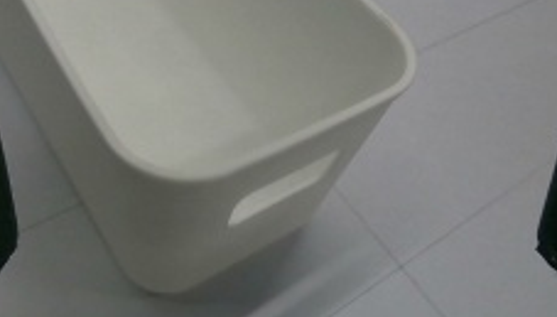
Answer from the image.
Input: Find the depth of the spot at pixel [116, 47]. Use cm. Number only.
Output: 26.4
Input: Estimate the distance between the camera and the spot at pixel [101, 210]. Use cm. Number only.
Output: 17.7
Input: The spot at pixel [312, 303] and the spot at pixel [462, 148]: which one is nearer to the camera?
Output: spot at pixel [312, 303]
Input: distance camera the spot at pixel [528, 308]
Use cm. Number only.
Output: 23.3
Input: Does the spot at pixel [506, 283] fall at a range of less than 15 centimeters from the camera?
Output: no
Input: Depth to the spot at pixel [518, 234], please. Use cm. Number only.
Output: 25.5
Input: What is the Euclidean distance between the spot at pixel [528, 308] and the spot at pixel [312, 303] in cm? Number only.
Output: 9.6
